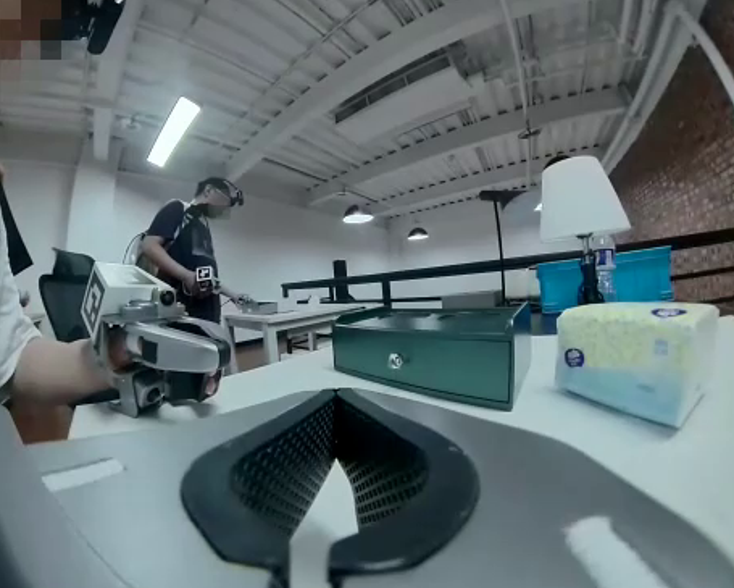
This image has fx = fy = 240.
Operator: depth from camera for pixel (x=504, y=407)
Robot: 10.3 inches
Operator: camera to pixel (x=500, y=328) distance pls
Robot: 11.0 inches
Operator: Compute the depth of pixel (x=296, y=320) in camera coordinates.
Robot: 50.8 inches
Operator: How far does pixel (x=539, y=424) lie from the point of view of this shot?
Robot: 8.6 inches
